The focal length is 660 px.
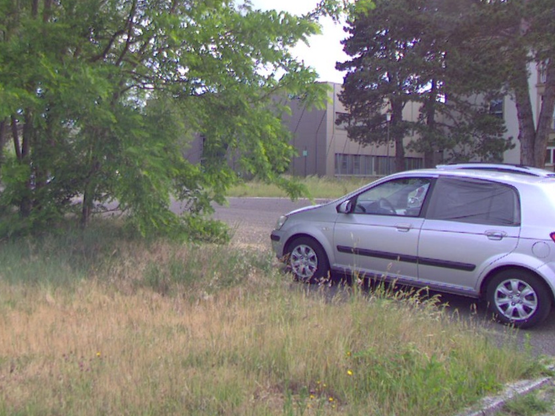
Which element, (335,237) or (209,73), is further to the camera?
(209,73)

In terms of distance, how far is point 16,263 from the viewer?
7.45 m

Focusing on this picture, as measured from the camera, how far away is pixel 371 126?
54.5 metres

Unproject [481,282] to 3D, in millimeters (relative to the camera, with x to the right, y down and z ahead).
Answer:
(2029, 718, 7304)

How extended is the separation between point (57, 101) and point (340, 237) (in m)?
3.67

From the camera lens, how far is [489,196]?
7.36 metres

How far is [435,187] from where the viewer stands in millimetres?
7581

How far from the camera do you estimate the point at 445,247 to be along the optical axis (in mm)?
7466

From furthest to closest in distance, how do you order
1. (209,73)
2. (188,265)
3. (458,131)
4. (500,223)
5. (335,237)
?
1. (458,131)
2. (209,73)
3. (335,237)
4. (188,265)
5. (500,223)

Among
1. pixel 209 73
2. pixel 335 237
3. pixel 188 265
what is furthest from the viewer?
pixel 209 73

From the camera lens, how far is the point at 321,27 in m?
7.28

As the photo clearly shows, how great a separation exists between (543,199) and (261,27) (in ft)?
11.5

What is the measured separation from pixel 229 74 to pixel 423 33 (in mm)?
23508

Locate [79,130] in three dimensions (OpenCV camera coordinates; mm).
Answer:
(-2427, -919, 7861)

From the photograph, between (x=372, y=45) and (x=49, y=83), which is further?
(x=372, y=45)

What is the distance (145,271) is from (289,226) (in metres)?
2.01

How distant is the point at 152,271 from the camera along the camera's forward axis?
736 centimetres

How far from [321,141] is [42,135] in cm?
5855

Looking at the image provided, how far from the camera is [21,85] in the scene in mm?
8363

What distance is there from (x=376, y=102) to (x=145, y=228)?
152 feet

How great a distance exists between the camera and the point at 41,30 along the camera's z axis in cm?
760

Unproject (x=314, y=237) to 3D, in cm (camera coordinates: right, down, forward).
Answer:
(43, 35, 844)

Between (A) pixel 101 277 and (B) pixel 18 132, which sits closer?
(A) pixel 101 277
